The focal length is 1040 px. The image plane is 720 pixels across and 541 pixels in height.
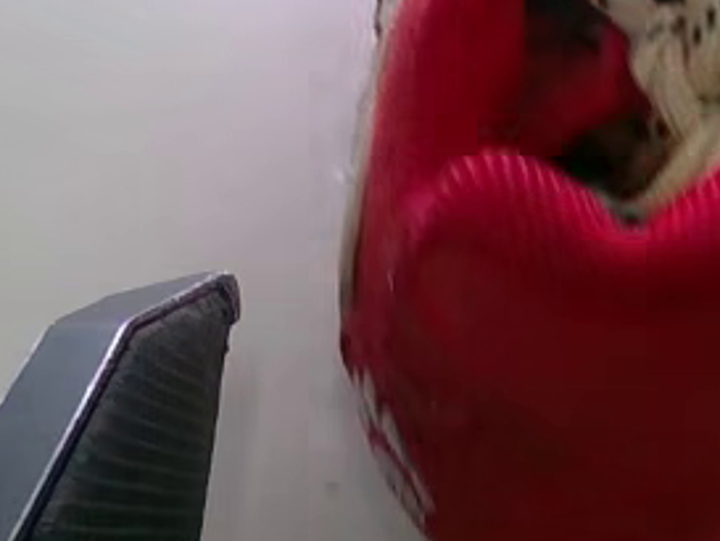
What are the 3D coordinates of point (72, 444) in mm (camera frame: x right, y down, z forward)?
(-19, 11, 71)

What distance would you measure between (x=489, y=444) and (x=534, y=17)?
40 mm

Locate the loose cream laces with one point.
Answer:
(676, 46)

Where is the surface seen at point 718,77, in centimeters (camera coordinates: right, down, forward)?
(3.2, -1.7, 8.8)

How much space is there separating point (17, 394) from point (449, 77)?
0.044m

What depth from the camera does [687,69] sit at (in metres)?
0.089

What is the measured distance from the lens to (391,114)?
9.4cm

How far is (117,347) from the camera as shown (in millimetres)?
80

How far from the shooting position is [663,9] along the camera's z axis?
91 millimetres

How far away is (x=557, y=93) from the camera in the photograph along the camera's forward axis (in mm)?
95

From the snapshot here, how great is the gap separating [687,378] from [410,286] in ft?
0.073

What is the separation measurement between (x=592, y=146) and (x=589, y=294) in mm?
27

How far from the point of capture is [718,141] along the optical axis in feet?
0.278

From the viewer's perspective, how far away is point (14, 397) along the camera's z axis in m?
0.075

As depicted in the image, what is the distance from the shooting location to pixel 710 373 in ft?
0.250
